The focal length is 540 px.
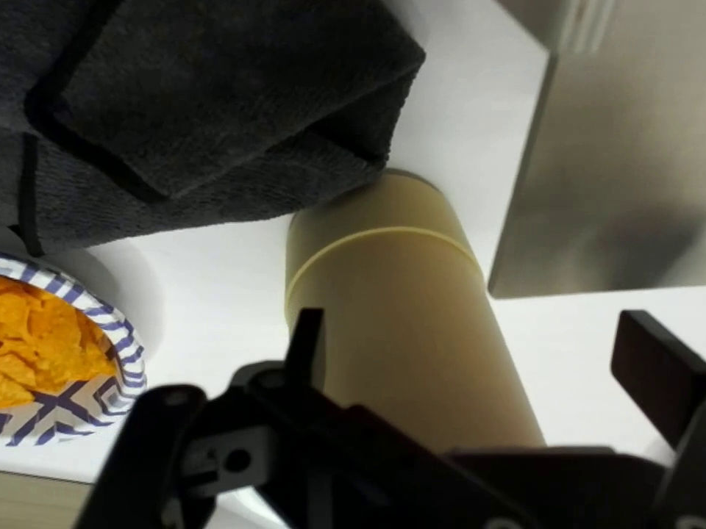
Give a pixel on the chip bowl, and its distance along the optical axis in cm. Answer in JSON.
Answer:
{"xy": [125, 353], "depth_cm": 27.3}

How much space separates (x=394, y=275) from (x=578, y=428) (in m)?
0.34

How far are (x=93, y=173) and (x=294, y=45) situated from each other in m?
0.09

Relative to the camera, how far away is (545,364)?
0.40 m

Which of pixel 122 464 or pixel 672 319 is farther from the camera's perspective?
pixel 672 319

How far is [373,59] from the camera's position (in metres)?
0.20

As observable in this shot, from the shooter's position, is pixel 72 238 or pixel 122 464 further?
pixel 72 238

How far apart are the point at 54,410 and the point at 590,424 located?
1.346 ft

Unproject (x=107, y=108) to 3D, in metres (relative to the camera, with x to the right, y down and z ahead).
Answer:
(-0.083, -0.053, 0.185)

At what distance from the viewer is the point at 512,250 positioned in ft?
1.02

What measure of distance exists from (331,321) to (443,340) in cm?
4.3

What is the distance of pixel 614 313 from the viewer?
1.195ft

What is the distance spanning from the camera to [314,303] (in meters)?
0.21

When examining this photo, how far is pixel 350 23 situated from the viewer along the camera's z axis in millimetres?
193

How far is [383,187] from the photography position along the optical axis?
247mm

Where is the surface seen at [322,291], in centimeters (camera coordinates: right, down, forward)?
(-1.2, 1.1, 21.5)

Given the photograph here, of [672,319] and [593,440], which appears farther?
[593,440]

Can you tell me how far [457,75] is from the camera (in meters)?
0.24
